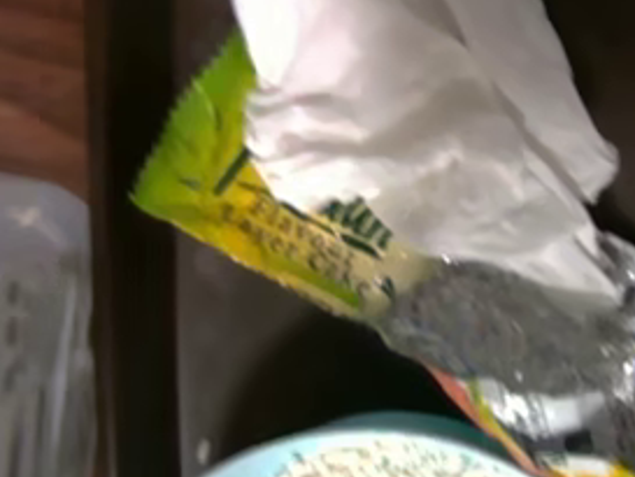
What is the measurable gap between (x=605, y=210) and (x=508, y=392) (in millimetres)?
64

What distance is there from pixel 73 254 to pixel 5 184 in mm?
21

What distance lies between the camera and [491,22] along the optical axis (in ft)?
0.509

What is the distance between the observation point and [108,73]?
19.3cm

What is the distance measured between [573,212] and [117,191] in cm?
10.8

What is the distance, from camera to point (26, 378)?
0.566 ft

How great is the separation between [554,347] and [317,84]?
7.3 centimetres

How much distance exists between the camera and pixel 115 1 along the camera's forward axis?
0.635ft

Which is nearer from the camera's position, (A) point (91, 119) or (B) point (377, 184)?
(B) point (377, 184)

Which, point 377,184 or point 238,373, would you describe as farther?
point 238,373

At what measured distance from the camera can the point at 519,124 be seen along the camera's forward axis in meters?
0.153

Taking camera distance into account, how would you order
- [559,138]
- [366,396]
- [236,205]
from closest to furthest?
[559,138] < [236,205] < [366,396]

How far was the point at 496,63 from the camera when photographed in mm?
154

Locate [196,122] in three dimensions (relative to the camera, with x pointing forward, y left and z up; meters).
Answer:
(0.174, 0.025, 0.025)

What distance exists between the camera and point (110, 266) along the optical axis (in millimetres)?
193

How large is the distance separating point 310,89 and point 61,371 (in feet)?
0.282

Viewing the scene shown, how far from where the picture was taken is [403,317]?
15.7 centimetres

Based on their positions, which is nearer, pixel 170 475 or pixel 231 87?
pixel 231 87

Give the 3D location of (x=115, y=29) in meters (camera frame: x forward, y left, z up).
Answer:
(0.194, 0.045, 0.049)

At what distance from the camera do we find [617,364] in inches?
5.43

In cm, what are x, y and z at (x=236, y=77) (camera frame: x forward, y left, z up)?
(17.2, 1.6, 3.4)

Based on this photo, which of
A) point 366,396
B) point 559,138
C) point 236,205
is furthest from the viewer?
point 366,396
